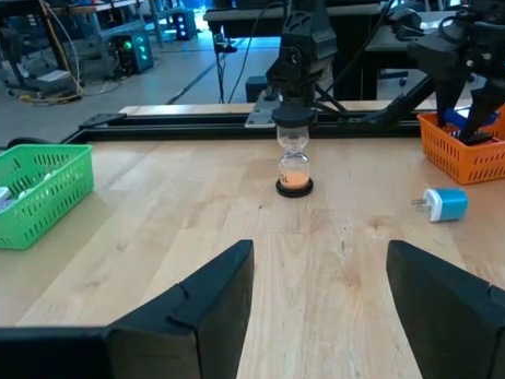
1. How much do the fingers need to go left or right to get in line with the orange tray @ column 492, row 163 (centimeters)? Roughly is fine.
I'd say 22 centimeters to the right.
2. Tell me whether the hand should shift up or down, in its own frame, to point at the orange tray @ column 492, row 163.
It's down in the gripper's frame.
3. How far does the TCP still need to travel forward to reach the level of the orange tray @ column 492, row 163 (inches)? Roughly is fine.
Estimated 12 inches.
